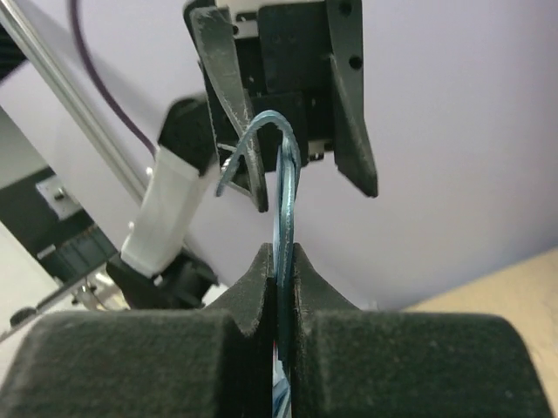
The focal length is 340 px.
What is the distance between the spot at [497, 210] and the spot at [22, 33], measured point to point in m? Number only. 0.916
Between the spot at [3, 139] and the spot at [497, 210], which is nearer the lens? spot at [497, 210]
Please compute the straight-line distance between the spot at [72, 238] and the spot at [18, 211]. (in m) Number only. 0.163
